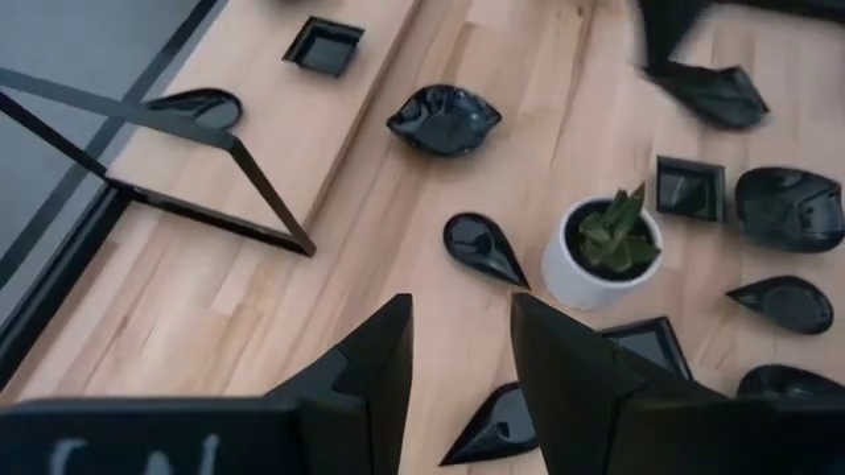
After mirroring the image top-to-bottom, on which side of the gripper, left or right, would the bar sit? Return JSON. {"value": "left"}
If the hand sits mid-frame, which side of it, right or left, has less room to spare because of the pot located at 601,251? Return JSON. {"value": "right"}
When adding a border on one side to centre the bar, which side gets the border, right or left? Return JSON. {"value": "left"}
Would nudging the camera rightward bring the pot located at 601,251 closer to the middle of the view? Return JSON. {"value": "yes"}
